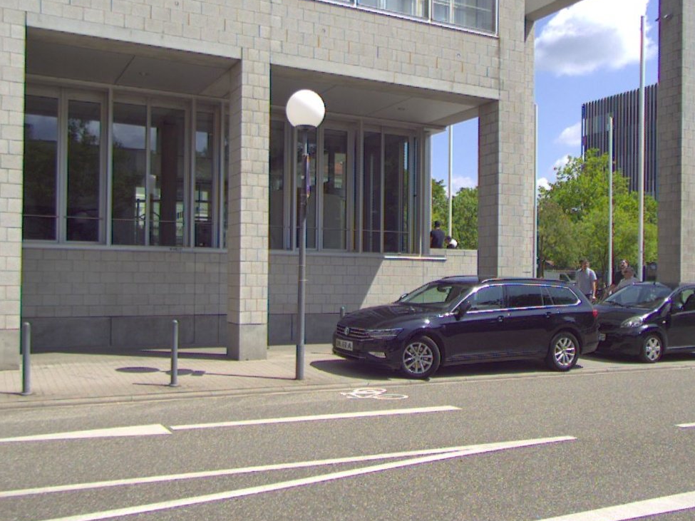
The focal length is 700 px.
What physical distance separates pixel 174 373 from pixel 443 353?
3947 millimetres

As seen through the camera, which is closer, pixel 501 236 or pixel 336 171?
pixel 501 236

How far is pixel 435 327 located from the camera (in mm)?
10603

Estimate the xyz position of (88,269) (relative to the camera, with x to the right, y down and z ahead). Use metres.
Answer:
(-4.79, 0.17, 12.81)

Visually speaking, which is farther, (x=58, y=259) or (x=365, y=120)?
(x=365, y=120)

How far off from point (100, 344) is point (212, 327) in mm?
2659

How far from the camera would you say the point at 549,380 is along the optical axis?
986 cm

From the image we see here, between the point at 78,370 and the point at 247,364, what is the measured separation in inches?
92.3

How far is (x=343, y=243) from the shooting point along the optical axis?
1588cm

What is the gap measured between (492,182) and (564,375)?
4.80m

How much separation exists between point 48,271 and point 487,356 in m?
7.92

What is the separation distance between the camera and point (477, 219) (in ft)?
47.4

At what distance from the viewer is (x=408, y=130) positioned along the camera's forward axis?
54.7 feet

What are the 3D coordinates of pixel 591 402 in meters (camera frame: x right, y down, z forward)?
(2.81, 1.58, 8.21)

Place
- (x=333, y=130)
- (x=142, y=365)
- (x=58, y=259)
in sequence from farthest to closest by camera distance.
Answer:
(x=333, y=130)
(x=58, y=259)
(x=142, y=365)

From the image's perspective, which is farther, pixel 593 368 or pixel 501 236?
pixel 501 236

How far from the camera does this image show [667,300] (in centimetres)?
1337

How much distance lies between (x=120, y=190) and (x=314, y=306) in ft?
30.0

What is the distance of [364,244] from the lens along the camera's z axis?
16162 millimetres

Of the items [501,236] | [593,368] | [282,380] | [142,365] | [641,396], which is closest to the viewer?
[641,396]

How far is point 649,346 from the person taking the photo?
43.0 feet

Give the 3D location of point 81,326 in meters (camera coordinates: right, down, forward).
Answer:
(-4.90, 1.17, 12.75)

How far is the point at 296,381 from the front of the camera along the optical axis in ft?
30.6
